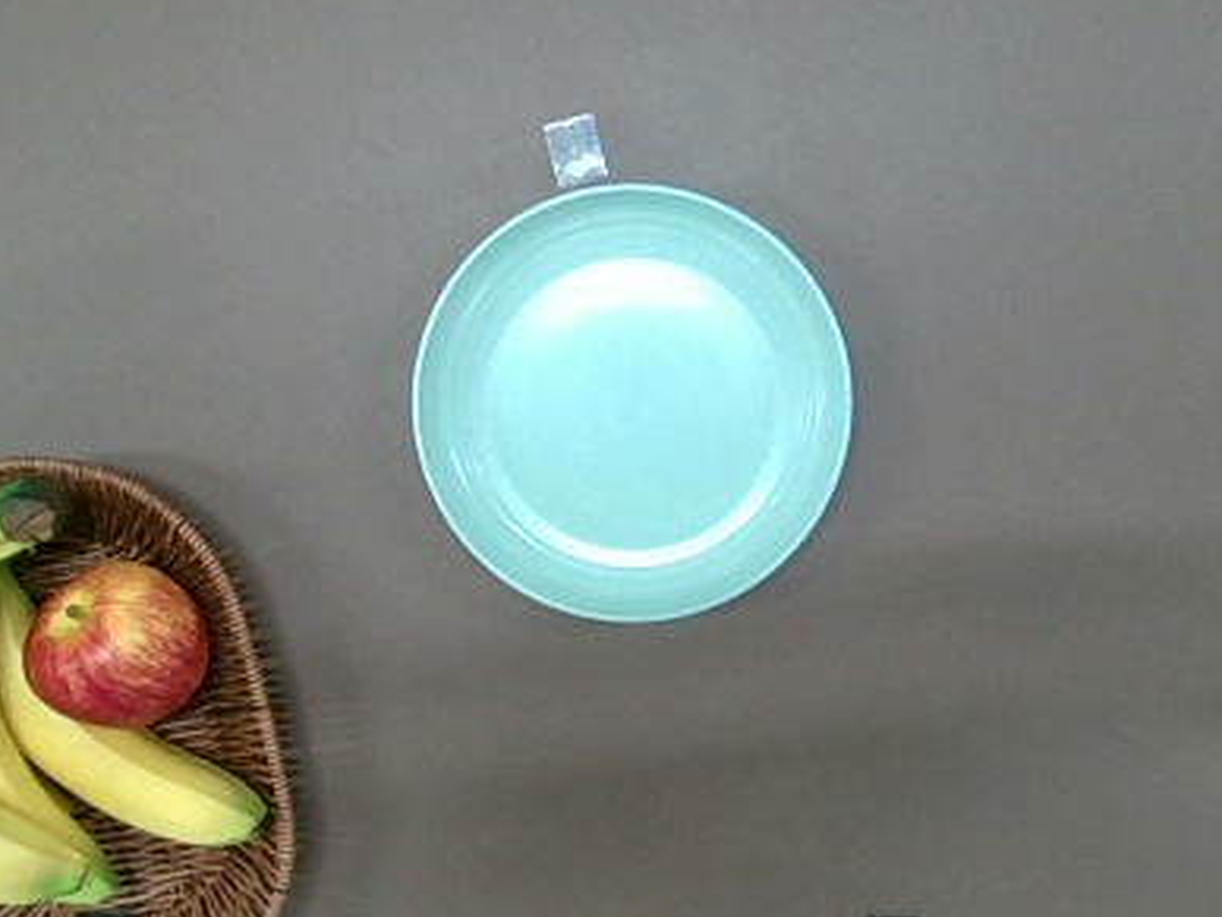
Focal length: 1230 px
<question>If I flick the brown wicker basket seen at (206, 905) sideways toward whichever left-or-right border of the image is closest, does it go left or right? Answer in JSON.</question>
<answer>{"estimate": "left"}</answer>
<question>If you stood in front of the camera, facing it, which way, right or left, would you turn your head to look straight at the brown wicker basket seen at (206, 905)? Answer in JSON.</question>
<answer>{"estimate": "right"}</answer>
